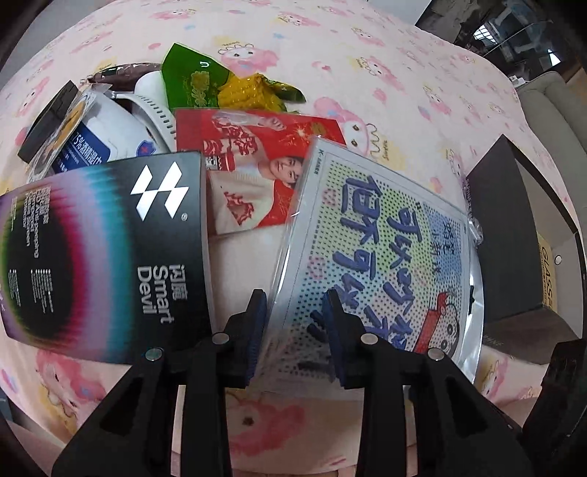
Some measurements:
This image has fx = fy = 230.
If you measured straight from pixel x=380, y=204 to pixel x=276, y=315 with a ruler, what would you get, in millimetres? 104 millimetres
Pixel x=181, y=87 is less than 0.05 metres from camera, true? No
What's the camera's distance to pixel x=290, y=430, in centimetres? 11.2 centimetres
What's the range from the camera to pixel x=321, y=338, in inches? 4.8 inches
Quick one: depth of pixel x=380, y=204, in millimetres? 152 millimetres
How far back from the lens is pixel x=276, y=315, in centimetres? 12.0 centimetres
